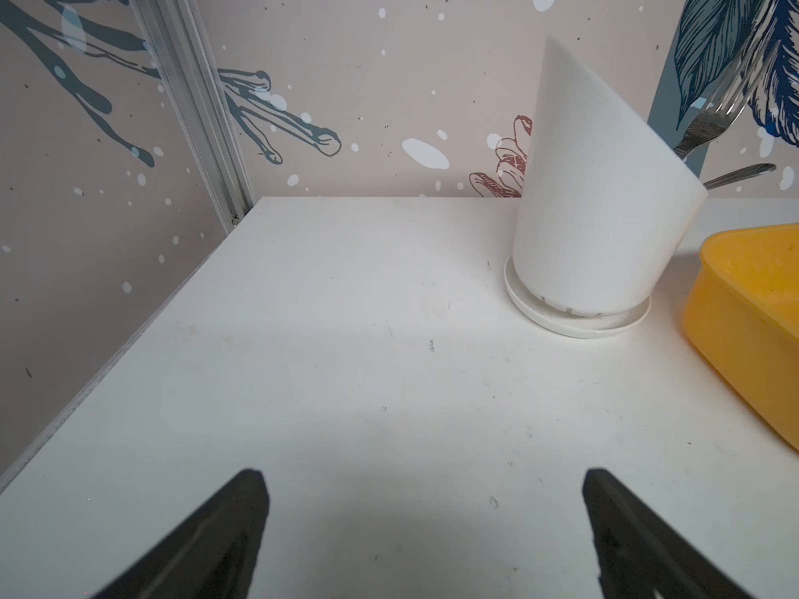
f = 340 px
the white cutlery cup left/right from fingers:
Right 10 centimetres.
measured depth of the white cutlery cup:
19 centimetres.
